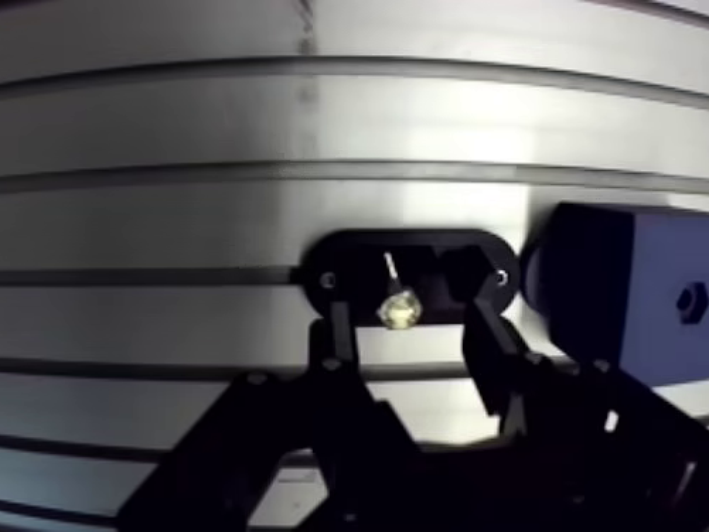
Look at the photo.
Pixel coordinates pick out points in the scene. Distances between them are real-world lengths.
Straight-line distance, point (556, 102) to point (208, 87)? Round it.
around 17 centimeters
Between point (406, 75) and point (94, 130), what's the distance? Round it.
around 15 centimeters
depth of point (406, 75)
Round it.
around 25 centimeters
please estimate depth for point (208, 87)
Round it.
around 24 centimeters
Range to point (331, 81)? Round it.
around 24 centimeters
Could you estimate how far point (242, 126) is from the camera? Round it.
around 24 centimeters
How far apart, point to point, are point (242, 126) and point (331, 81)? Round it.
around 5 centimeters
